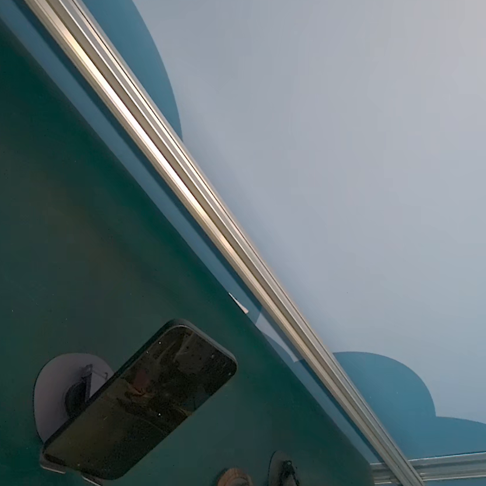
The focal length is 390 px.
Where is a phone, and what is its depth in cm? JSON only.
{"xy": [181, 367], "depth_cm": 27.7}
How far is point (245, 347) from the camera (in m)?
0.590
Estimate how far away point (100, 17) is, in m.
0.374
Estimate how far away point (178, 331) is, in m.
0.262
